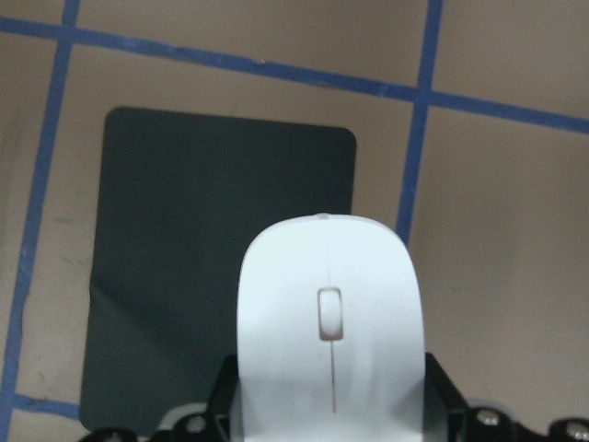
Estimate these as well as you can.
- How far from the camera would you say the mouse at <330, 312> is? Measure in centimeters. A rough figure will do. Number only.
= 13
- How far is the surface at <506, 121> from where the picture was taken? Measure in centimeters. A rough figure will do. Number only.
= 27
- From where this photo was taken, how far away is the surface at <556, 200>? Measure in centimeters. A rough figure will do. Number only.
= 27
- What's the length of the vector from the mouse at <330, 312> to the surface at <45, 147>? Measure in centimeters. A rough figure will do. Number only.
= 23
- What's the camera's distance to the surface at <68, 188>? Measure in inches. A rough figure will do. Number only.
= 11
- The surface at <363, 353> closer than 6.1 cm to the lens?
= No.
